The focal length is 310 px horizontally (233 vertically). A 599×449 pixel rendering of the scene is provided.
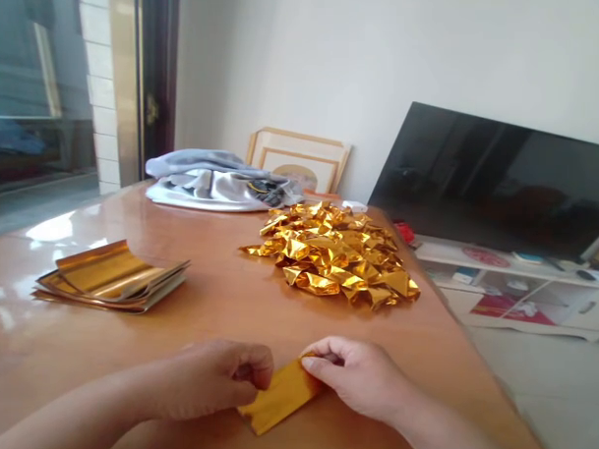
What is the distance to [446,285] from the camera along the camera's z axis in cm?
150.0

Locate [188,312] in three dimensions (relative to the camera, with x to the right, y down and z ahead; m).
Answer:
(-0.153, 0.165, 0.438)

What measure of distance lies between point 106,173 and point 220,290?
1320mm

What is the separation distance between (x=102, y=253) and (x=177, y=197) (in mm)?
425

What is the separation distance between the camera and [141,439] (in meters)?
0.256

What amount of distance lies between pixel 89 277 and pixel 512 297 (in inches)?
86.08

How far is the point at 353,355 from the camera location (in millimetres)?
304

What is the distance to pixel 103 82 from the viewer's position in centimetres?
131.0

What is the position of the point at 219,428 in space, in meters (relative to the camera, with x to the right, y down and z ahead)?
(-0.072, 0.247, 0.270)

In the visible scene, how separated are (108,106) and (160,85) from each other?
25.1 centimetres

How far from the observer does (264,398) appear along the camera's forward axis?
0.298m

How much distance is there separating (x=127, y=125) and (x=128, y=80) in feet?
0.667

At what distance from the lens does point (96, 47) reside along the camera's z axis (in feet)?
4.131

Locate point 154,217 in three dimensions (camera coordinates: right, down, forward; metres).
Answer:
(-0.611, -0.034, 1.398)

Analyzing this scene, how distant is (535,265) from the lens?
5.153ft

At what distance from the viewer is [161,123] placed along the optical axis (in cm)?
135.9

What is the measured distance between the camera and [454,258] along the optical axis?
1450 millimetres

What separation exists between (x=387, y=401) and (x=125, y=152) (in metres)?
1.518
